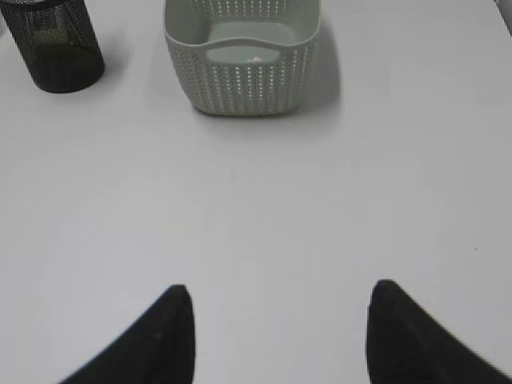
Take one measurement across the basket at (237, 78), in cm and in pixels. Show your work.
True size ≈ 13.1 cm
Opposite edges: (171, 57), (316, 57)
Size in pixels = 316 − 171 = 145 px
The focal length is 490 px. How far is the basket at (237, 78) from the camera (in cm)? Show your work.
Depth = focal length × true size ÷ size in pixels = 490 × 13.1 ÷ 145 = 44.3 cm
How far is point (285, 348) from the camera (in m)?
0.340
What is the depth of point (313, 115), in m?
0.492
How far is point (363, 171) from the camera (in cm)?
44.6
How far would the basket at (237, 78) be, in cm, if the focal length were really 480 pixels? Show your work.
Depth = focal length × true size ÷ size in pixels = 480 × 13.1 ÷ 145 = 43.4 cm
